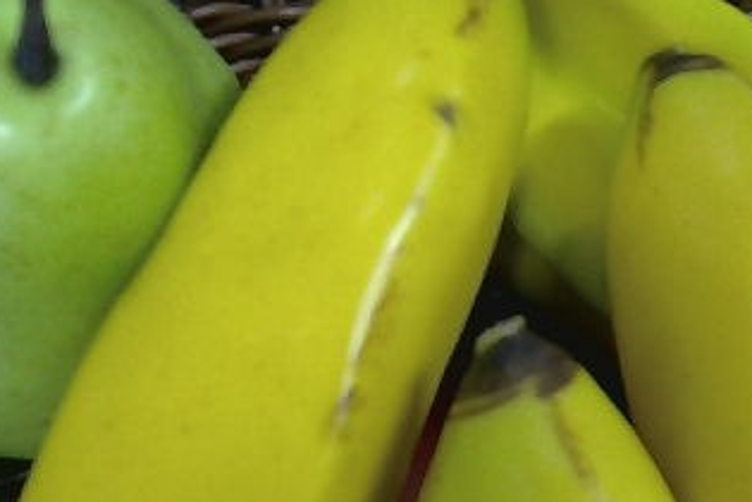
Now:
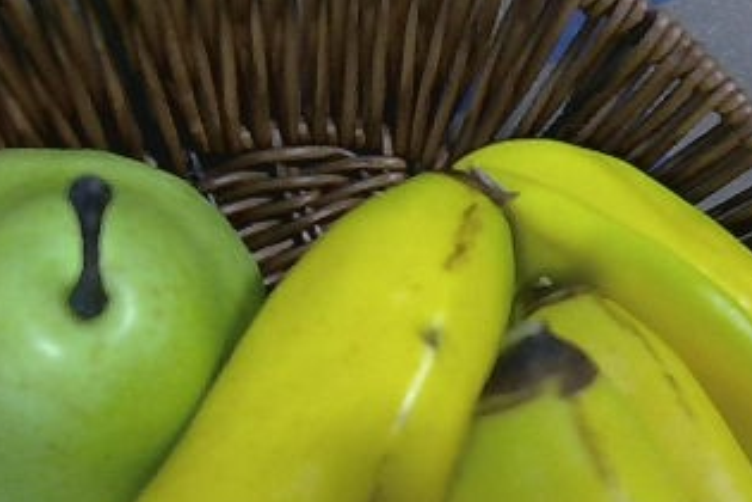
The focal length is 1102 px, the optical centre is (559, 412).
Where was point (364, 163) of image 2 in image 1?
out of view
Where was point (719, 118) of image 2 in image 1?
out of view
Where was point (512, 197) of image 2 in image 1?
out of view
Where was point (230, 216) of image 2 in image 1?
[212, 52]
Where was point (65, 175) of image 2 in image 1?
out of view
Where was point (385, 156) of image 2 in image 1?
out of view
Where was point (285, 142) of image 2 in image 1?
out of view
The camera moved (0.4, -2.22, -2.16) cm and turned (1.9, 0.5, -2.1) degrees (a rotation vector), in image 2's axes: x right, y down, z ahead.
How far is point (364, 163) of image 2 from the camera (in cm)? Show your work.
Match in image 1: out of view, so can't triangulate
Depth by eye ≈ 23.7 cm
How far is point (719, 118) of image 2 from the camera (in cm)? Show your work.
Match in image 1: out of view, so can't triangulate
Depth by eye ≈ 23.6 cm
